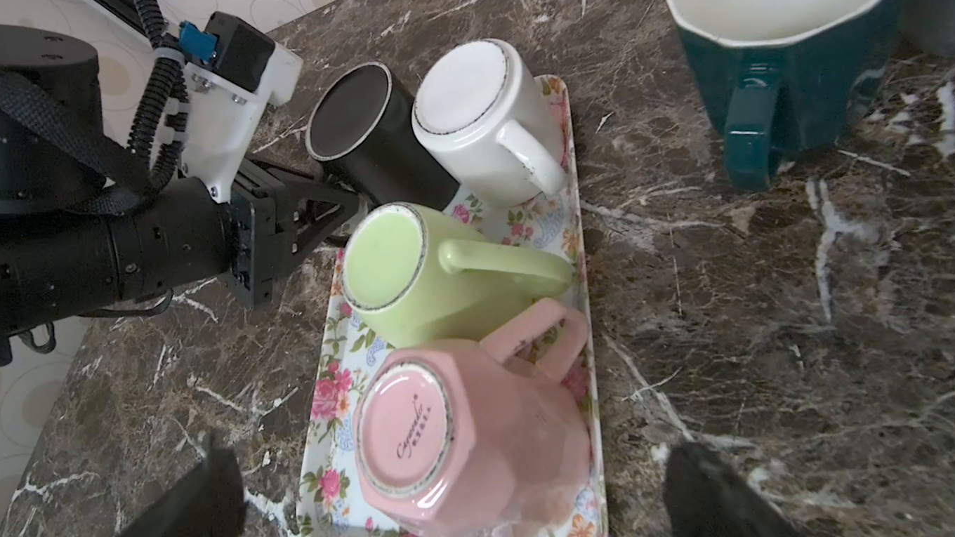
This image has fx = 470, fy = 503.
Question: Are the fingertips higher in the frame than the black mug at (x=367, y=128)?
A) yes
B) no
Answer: B

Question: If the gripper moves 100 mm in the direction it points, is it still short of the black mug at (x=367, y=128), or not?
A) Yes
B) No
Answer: A

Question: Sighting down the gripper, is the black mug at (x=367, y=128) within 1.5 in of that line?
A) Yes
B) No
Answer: B

